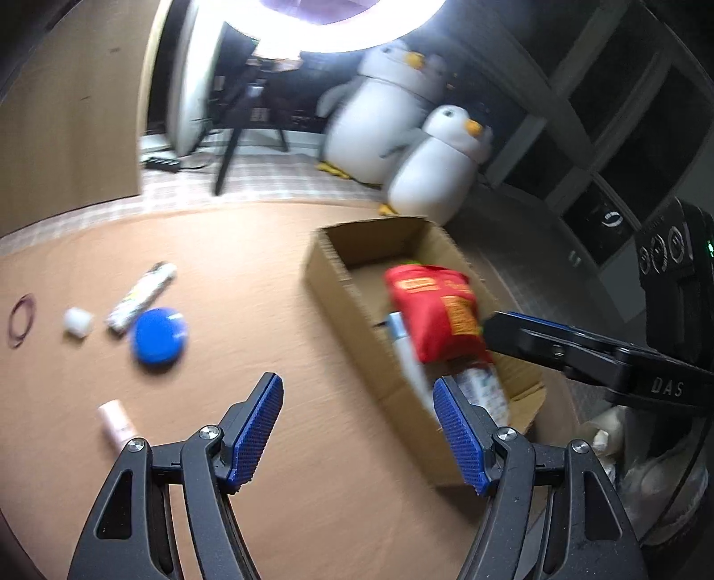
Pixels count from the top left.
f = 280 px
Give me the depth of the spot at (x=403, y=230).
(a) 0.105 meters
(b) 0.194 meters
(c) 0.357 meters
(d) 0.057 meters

c

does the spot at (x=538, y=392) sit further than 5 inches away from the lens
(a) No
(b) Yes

b

